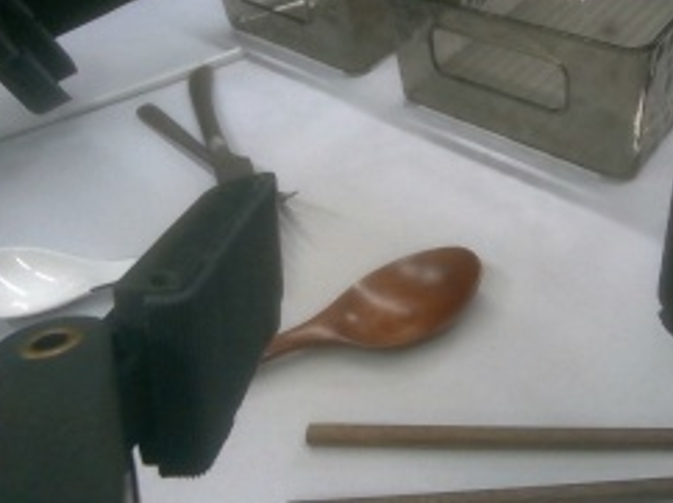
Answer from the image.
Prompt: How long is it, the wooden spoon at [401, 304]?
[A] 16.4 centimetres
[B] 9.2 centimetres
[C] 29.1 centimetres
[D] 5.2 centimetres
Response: B

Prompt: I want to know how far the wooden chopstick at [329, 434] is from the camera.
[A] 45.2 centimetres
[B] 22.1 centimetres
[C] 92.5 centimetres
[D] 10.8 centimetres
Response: B

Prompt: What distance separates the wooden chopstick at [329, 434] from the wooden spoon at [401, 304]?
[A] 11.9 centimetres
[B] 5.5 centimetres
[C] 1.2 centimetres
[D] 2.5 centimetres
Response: B

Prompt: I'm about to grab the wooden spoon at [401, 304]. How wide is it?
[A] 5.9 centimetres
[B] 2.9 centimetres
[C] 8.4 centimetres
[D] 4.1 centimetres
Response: B

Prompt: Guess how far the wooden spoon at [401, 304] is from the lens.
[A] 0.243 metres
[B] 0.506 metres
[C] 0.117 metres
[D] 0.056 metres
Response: A

